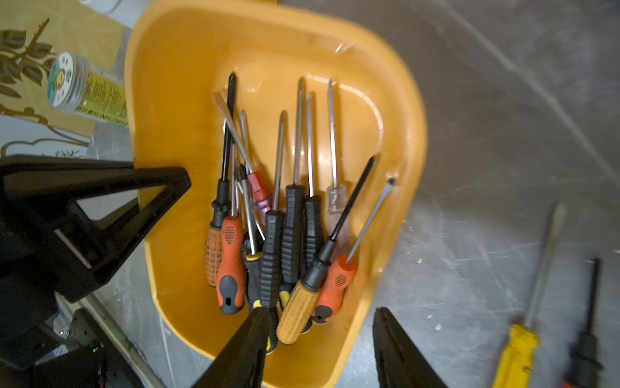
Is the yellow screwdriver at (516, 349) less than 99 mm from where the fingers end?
No
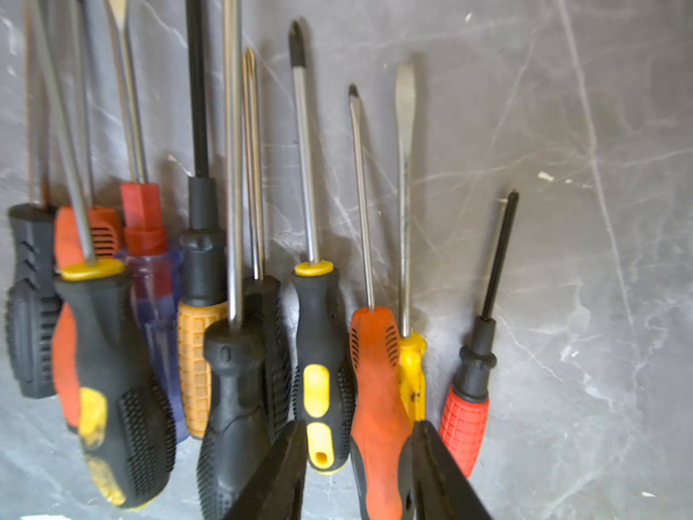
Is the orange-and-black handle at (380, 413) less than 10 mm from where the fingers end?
No
